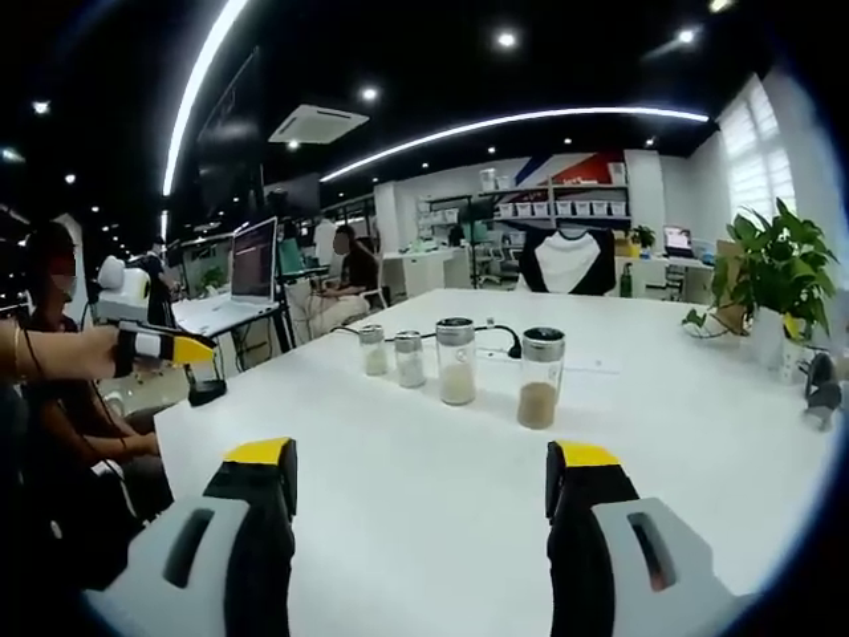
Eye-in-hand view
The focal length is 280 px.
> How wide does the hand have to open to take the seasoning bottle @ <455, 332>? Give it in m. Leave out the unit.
0.051
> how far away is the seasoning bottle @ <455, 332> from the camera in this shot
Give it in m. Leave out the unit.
0.378
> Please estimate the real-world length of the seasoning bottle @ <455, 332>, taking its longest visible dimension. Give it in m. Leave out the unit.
0.131
